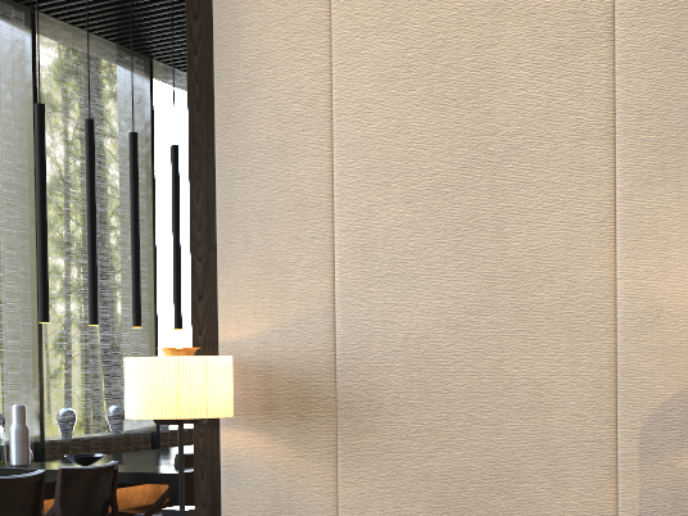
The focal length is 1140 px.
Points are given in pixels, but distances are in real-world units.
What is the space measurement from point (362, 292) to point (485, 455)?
2.30 feet

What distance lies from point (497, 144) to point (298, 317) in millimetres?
903

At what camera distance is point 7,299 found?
26.3 feet

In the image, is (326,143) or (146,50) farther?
(146,50)

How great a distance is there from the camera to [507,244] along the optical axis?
3.74 metres

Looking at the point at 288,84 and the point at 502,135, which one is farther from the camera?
the point at 288,84

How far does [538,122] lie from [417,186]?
440mm

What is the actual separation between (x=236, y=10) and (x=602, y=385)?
6.17ft

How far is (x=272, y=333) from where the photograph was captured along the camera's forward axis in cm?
408

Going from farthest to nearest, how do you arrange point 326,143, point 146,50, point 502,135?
point 146,50
point 326,143
point 502,135

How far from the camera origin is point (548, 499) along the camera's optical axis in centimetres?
360

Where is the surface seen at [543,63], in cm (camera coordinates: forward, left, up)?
(374, -62, 60)

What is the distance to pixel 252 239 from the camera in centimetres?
414

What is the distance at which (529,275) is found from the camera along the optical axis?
3697 mm

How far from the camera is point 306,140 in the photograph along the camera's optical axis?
13.4ft

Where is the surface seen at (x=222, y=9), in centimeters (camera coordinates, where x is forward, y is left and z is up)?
(428, 45, 90)

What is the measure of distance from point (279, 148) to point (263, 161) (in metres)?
0.07

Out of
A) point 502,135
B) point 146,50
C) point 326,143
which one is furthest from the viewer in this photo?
point 146,50

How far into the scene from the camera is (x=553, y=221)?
3.68m

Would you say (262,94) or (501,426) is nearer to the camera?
(501,426)

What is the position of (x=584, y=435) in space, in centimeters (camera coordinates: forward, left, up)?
(357, -75, -56)

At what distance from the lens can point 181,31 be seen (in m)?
9.14

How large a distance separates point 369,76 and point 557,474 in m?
1.48
